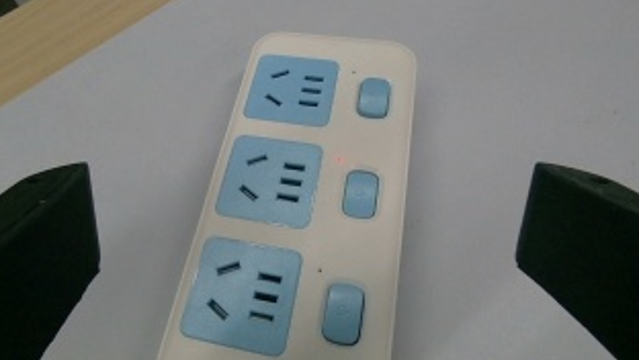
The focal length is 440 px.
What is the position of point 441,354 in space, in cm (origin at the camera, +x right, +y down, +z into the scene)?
(4.3, 6.2, 16.3)

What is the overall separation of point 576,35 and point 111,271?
0.244 meters

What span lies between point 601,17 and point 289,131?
17.8cm

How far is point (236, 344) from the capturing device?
0.444ft

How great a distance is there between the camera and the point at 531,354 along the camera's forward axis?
6.43 inches

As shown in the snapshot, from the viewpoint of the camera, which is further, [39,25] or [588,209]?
[39,25]

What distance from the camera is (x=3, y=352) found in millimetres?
62

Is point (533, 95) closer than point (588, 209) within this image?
No

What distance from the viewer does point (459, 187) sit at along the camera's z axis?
7.58 inches

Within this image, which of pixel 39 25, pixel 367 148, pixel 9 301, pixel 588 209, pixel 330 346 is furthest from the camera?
pixel 39 25

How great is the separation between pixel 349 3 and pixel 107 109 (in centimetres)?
14.0

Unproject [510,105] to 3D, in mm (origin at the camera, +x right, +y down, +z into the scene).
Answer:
(86, -34, 211)

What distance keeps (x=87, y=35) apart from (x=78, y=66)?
1.88 inches

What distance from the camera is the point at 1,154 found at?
7.89 inches

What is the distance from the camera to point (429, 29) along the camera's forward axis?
0.763ft

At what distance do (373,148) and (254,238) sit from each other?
55mm

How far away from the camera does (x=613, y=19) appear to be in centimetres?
23.5

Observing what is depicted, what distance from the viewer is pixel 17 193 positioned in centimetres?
7.4

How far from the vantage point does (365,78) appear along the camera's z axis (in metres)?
0.181

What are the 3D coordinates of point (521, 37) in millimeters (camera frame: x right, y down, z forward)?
(99, -71, 230)

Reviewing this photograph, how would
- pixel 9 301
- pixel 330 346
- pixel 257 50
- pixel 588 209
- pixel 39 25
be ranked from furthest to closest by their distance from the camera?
pixel 39 25
pixel 257 50
pixel 330 346
pixel 588 209
pixel 9 301

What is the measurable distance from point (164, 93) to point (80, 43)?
0.295 feet
